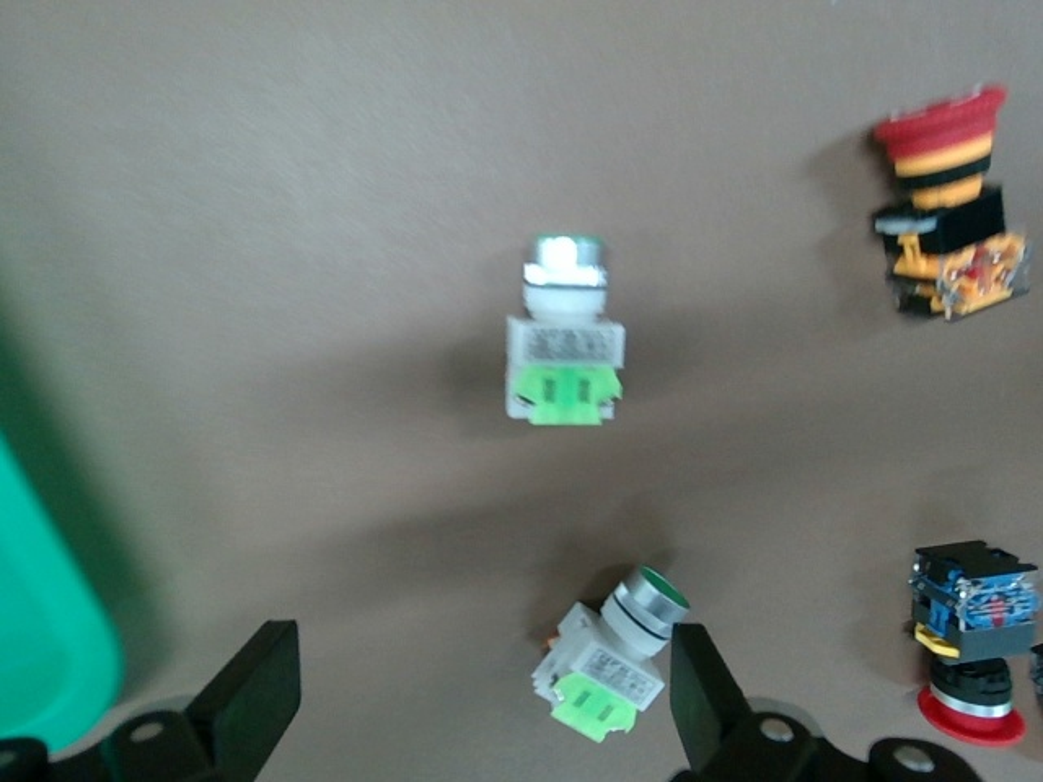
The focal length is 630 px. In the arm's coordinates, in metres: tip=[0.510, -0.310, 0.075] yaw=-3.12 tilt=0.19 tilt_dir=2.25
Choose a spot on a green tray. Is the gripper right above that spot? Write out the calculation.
Green tray: pixel (41, 691)
Where the gripper would land: (473, 507)
Error right in the picture ≈ -0.152 m
Error up in the picture ≈ -0.048 m
Picture right, in the arm's axes = (cos(yaw), sin(yaw)) = (cos(-3.12), sin(-3.12)) = (-1.000, -0.022)
Picture up, in the arm's axes = (-sin(yaw), cos(yaw)) = (0.022, -1.000)
Move = error right × picture right + error up × picture up = -0.152 × (-1.000, -0.022) + (-0.048) × (0.022, -1.000) = (0.151, 0.051) m
Goal = tip + move = (0.510, -0.310) + (0.151, 0.051) = (0.661, -0.259) m
Distance to move = √(0.151² + 0.051²) = 0.159 m
Lined up (within 0.02 m)? 0.159 ≥ 0.02, so no
